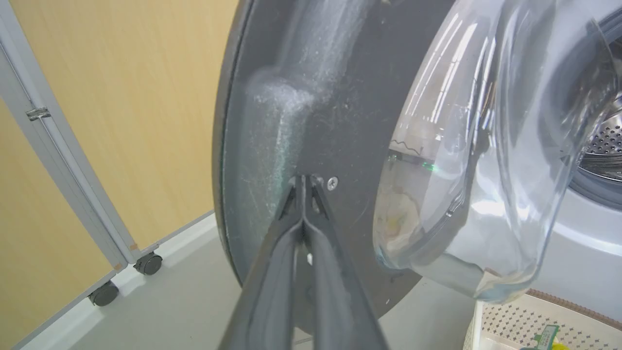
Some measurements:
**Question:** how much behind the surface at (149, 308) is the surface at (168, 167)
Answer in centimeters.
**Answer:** How much farther the surface at (168, 167) is than the surface at (149, 308) from the camera: 10.9cm.

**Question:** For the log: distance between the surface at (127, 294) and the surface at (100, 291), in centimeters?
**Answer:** The surface at (127, 294) and the surface at (100, 291) are 9.0cm apart.

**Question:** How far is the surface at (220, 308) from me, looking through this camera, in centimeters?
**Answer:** The z-distance from the camera to the surface at (220, 308) is 59.9cm.

